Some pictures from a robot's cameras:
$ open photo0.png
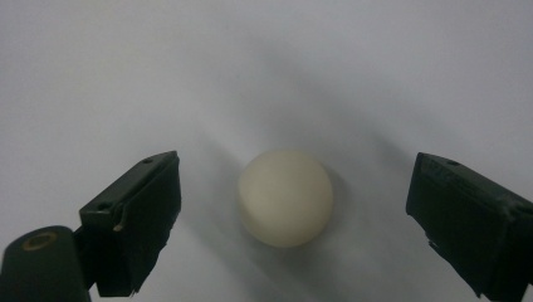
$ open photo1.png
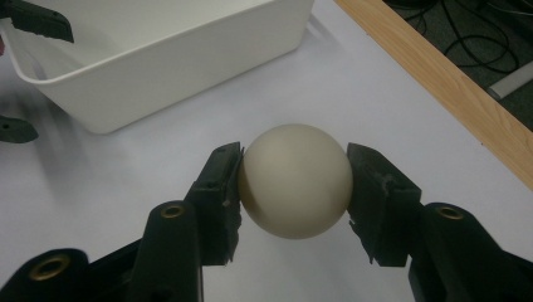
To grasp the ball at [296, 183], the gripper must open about 4 cm.
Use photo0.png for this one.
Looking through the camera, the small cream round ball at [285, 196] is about 10 cm away.
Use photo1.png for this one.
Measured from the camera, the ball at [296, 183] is 8 cm away.
